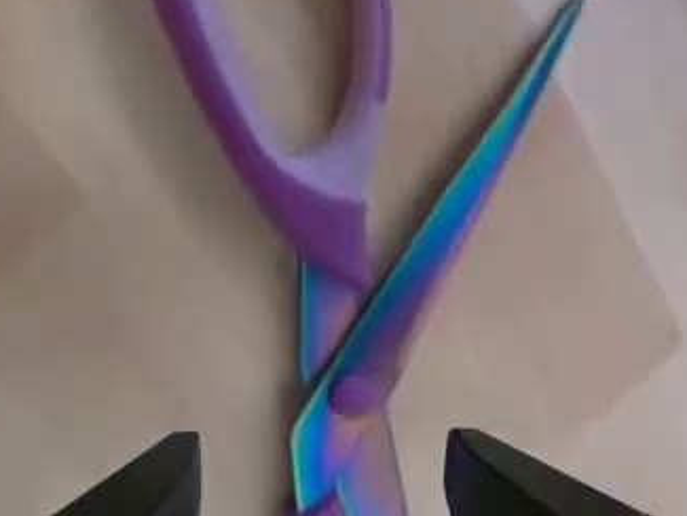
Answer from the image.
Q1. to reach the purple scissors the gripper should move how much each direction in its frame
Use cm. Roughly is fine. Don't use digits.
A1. one centimetre right; one centimetre up; four centimetres forward

